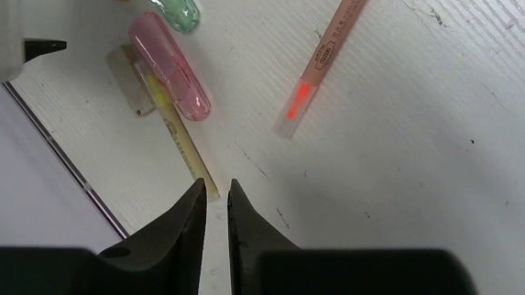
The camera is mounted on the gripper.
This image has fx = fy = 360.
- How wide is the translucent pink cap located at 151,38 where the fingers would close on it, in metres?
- Around 0.023 metres.
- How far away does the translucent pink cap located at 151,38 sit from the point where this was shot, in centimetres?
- Around 25.4 centimetres.
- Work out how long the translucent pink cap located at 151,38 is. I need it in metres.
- Around 0.087 metres.
